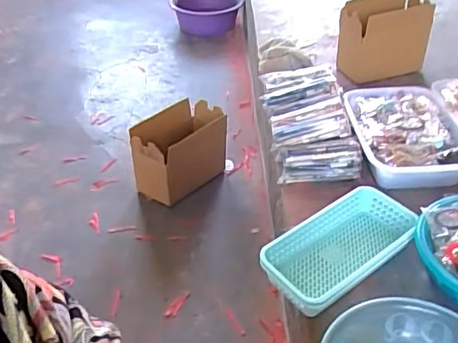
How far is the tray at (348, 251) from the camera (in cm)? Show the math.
Endpoints: (278, 290), (396, 200)
True span ~ 24.3 cm
Apparent span = sqrt((396 - 278)**2 + (290 - 200)**2) = 148 px
Focal length ~ 500 px
Distance = focal length * true span / apparent span = 500 * 24.3 / 148 = 82.1 cm
